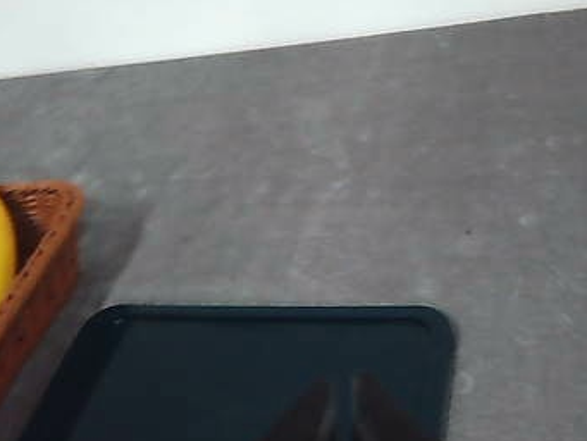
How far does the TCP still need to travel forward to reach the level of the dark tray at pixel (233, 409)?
29.6 cm

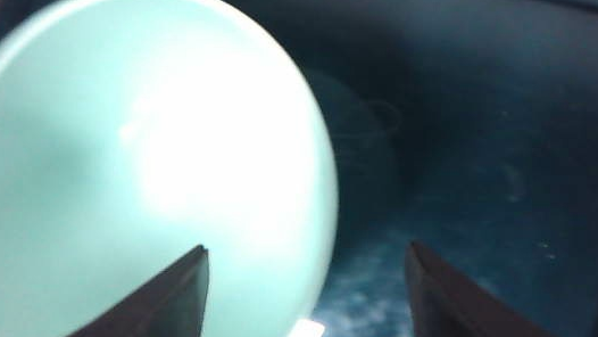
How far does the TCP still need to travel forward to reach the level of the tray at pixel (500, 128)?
5.0 cm

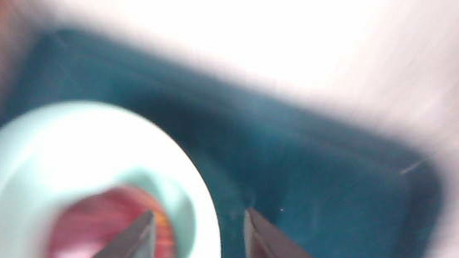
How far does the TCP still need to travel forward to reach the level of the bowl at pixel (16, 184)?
6.9 cm

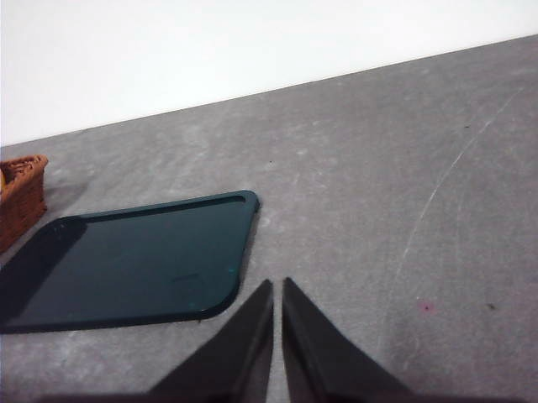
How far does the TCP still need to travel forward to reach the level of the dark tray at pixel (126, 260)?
21.2 cm

